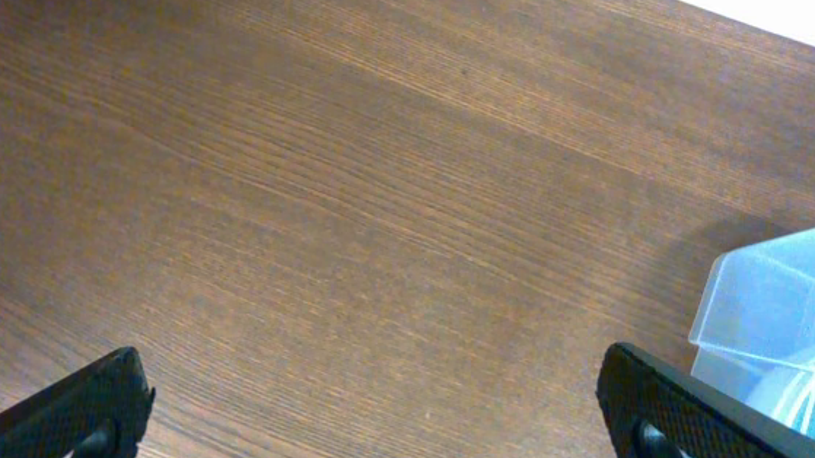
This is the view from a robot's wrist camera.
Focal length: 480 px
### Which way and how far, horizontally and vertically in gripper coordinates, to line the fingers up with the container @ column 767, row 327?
0.253m right; 0.134m down

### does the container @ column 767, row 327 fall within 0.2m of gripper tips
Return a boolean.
false

